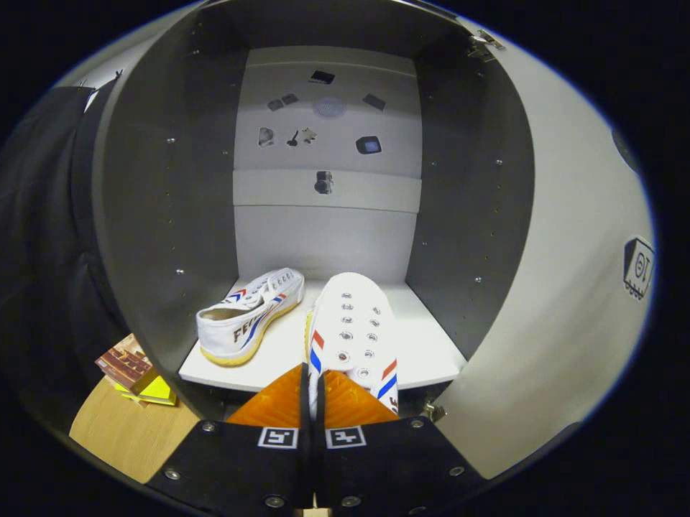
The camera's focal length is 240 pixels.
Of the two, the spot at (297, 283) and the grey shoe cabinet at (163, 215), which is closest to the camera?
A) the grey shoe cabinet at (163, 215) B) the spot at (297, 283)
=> A
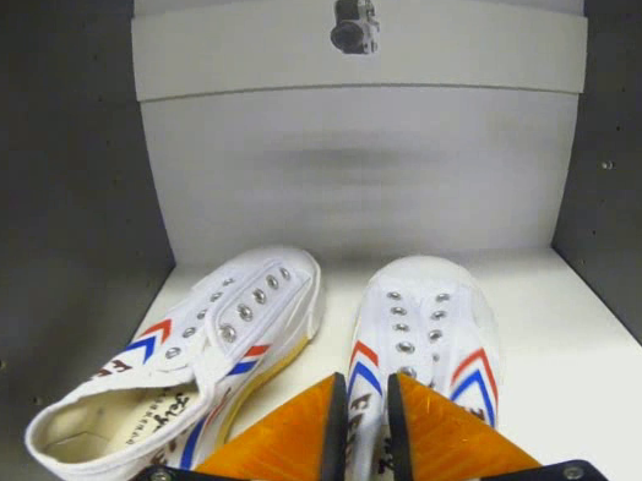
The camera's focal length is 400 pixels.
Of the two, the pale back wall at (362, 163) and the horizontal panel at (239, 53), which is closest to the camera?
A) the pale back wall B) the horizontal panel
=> B
